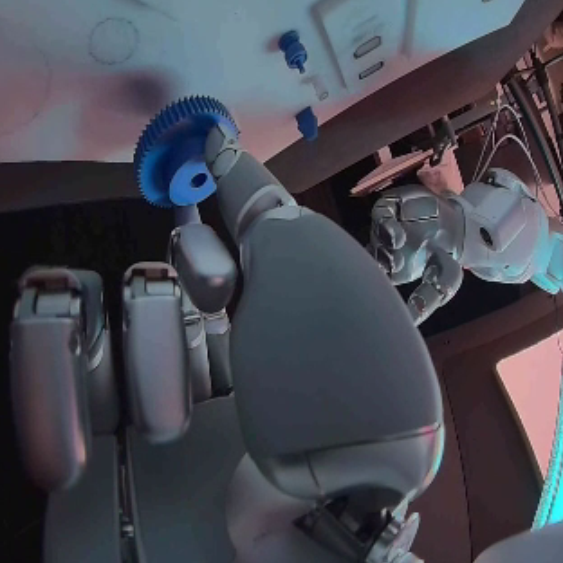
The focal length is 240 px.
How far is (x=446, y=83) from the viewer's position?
11.17 inches

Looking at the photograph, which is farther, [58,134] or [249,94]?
[249,94]

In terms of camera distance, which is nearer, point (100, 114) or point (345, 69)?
point (100, 114)

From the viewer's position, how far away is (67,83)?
68 millimetres

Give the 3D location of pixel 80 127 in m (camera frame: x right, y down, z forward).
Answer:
(-0.114, -0.070, 0.096)

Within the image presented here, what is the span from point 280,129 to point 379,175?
1372 millimetres

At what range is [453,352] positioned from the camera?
2266 mm

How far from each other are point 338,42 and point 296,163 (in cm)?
27.1

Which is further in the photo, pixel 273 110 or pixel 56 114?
pixel 273 110

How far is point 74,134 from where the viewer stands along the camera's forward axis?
3.87 inches

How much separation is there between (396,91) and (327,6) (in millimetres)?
207

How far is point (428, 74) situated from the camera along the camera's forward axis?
0.775ft

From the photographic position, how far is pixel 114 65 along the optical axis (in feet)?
0.25

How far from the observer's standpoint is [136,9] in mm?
60

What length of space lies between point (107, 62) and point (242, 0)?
0.07m

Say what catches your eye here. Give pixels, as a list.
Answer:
- toothed wheel (183, 148)

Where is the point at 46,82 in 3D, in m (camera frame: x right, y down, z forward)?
(-0.102, -0.069, 0.059)

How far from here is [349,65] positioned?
0.16m
